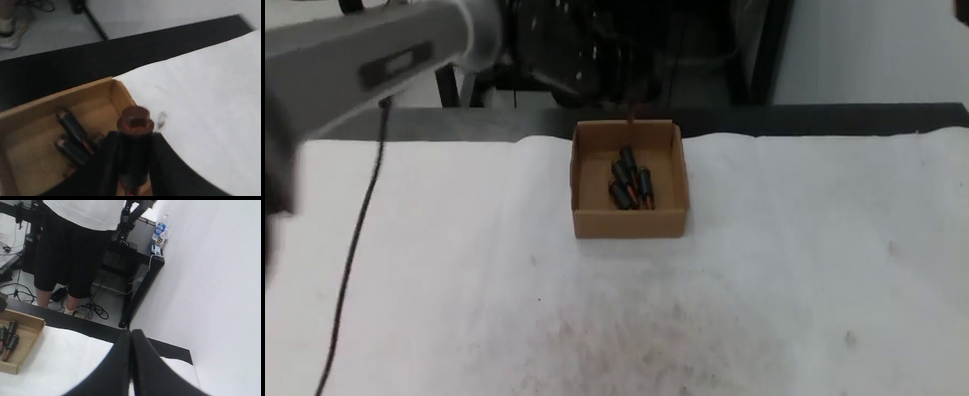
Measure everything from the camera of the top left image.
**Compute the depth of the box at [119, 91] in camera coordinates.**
27.4 cm

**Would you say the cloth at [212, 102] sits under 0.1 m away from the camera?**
no

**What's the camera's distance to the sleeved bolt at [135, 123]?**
10.2 cm

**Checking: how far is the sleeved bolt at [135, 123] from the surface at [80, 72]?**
22.2 cm

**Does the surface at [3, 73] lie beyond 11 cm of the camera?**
yes

